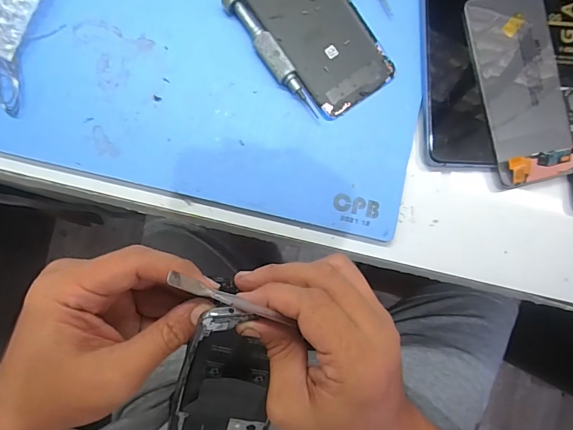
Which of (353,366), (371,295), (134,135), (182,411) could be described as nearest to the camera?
(353,366)

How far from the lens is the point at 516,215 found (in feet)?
1.079

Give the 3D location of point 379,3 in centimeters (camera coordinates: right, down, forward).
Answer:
(7.6, -16.8, 32.9)

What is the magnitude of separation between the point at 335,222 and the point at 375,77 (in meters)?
0.122

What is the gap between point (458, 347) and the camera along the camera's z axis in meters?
0.494

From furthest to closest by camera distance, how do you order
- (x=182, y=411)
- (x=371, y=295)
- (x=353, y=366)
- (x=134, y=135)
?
1. (x=134, y=135)
2. (x=182, y=411)
3. (x=371, y=295)
4. (x=353, y=366)

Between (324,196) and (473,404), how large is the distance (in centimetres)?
36.9

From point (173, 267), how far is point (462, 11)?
0.300m

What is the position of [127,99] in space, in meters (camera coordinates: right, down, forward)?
(-0.115, -0.083, 0.313)

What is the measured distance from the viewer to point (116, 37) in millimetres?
318

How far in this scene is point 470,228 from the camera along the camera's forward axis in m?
0.324

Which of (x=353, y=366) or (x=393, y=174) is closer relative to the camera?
(x=353, y=366)

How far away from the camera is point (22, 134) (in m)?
0.305

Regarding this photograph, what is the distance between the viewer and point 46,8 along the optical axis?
1.034 ft

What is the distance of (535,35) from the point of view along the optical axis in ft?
1.070

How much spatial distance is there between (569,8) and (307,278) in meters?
0.350

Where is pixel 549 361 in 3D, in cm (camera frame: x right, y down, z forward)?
(58.5, 32.5, 80.6)

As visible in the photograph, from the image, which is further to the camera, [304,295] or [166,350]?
[166,350]

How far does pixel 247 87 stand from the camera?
0.319 m

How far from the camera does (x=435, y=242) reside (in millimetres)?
319

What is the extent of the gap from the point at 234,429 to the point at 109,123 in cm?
24.4

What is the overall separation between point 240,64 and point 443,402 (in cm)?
43.3

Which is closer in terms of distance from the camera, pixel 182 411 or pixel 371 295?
pixel 371 295
